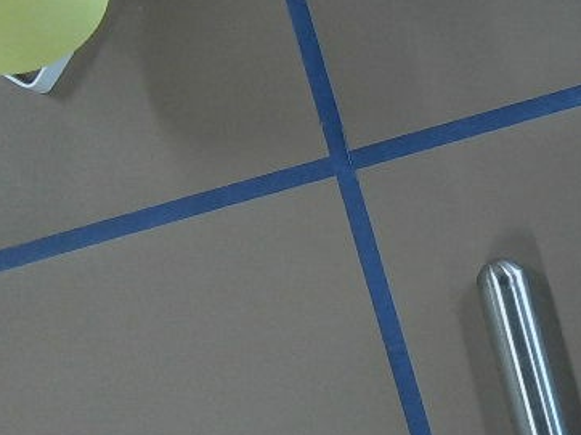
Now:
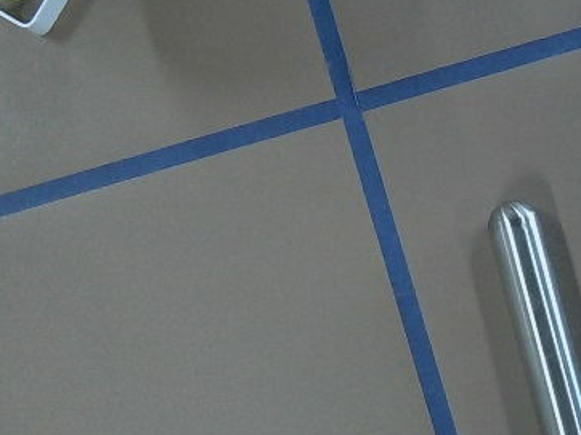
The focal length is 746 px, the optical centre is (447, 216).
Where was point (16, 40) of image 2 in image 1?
[18, 99]
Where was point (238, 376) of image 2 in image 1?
[232, 427]
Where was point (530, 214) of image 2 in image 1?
[517, 272]
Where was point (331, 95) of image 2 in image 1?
[325, 154]
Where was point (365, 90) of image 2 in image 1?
[358, 149]
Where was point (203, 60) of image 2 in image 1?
[200, 119]
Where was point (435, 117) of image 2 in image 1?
[426, 176]
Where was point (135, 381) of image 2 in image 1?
[132, 432]
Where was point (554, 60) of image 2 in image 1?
[541, 120]
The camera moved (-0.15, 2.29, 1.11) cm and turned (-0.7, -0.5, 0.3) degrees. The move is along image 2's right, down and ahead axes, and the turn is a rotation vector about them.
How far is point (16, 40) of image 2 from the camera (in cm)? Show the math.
Match in image 1: (18, 99)
Lens distortion: small
With the camera's turn undone = (18, 99) rotated by (0.7, 0.5, -0.3) degrees = (25, 92)
Disparity in y = 92 - 40 = 52 px
Pixels from centre = 92 - 216 = -124 px
Depth = (focal length × move down - pixels from centre × move ahead) / disparity = (746 × 2.29 - (-124) × 1.11) / 52 = (1708.34 - (-137.64)) / 52 = 1845.98 / 52 = 35.5 cm
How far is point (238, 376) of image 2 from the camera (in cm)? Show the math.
Match in image 1: (232, 427)
Lens distortion: small
With the camera's turn undone = (232, 427) rotated by (0.7, 0.5, -0.3) degrees = (241, 418)
Disparity in y = 418 - 376 = 42 px
Pixels from centre = 418 - 216 = 202 px
Depth = (focal length × move down - pixels from centre × move ahead) / disparity = (746 × 2.29 - 202 × 1.11) / 42 = (1708.34 - 224.22) / 42 = 1484.12 / 42 = 35.3 cm
